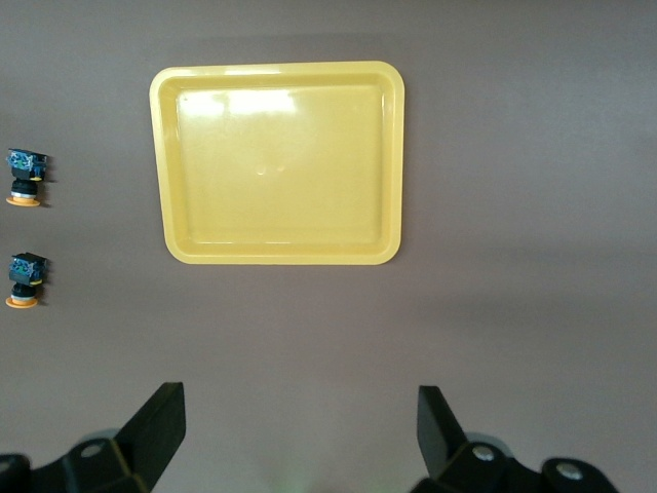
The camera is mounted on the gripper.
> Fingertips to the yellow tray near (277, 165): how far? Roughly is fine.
43 cm.
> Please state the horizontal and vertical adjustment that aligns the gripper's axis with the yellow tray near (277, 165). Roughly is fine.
6 cm left, 13 cm up.
